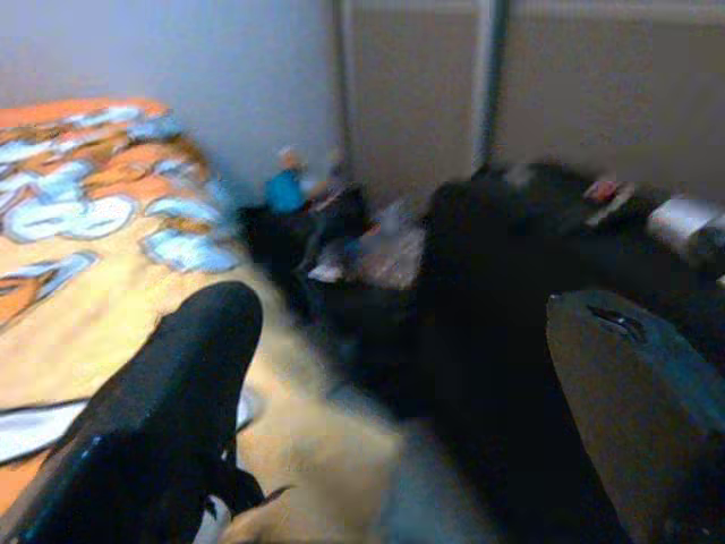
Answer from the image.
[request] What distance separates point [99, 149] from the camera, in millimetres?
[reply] 840 mm
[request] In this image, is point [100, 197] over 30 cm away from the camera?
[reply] yes
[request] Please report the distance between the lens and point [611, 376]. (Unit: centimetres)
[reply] 7.4 cm
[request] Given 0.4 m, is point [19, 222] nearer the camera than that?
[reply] no
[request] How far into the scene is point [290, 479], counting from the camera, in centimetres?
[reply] 36.8 cm
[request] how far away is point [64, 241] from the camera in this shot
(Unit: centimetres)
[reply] 56.1 cm
